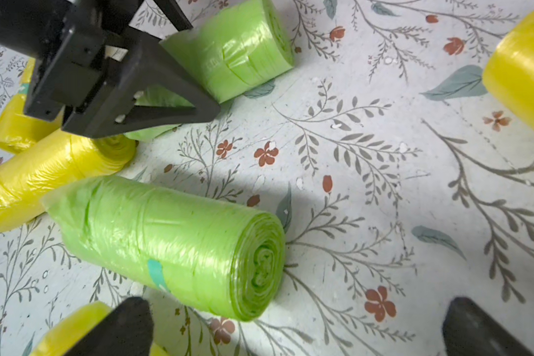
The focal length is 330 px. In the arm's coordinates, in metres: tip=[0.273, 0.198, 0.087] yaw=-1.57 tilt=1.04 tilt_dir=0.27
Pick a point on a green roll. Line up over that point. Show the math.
Green roll: at (236, 43)
Spot straight below the gripper: (366, 325)
Error right in the image ≈ -0.057 m
Error up in the image ≈ 0.145 m
Image right, in the arm's axes = (cos(yaw), sin(yaw)) = (cos(-1.57), sin(-1.57)) = (0.001, -1.000)
Image up, in the arm's axes = (-sin(yaw), cos(yaw)) = (1.000, 0.001)
Move = error right * image right + error up * image up = -0.057 * (0.001, -1.000) + 0.145 * (1.000, 0.001) = (0.145, 0.057) m
New position = tip + move = (0.273, 0.198) + (0.145, 0.057) = (0.418, 0.255) m
Distance to move = sqrt(0.145^2 + 0.057^2) = 0.156 m
Lined up to begin with (within 0.02 m)? 0.156 >= 0.02, so no
